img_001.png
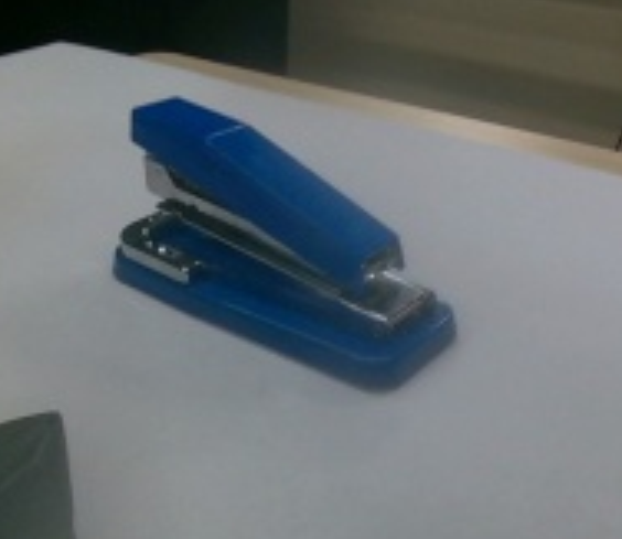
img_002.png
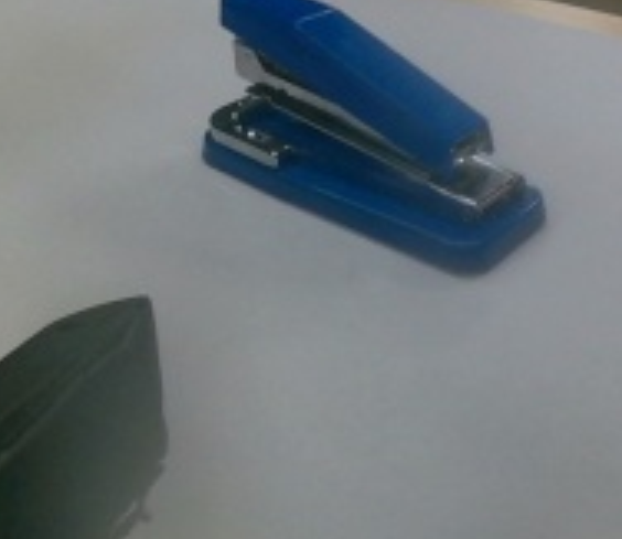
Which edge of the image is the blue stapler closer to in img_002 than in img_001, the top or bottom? Top
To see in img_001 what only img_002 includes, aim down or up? Down
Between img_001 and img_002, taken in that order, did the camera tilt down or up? Down
